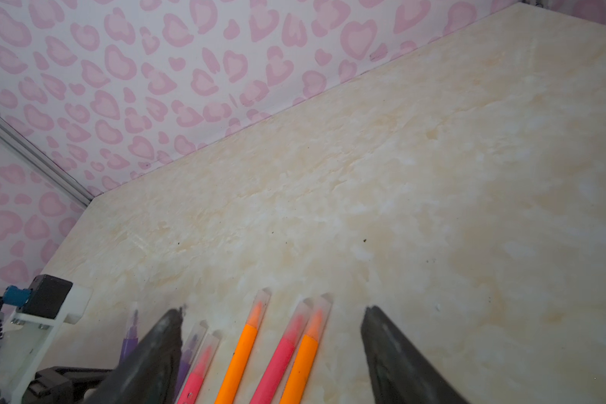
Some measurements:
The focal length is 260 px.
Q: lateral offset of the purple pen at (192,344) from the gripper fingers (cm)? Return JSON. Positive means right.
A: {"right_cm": -8.9}
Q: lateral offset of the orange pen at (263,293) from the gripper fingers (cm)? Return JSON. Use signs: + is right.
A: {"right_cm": -0.6}
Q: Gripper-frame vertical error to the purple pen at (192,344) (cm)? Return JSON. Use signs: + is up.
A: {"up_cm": -21.2}
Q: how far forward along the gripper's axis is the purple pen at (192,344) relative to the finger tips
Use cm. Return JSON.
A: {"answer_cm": 12.5}
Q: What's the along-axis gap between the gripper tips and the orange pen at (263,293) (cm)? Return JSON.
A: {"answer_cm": 15.0}
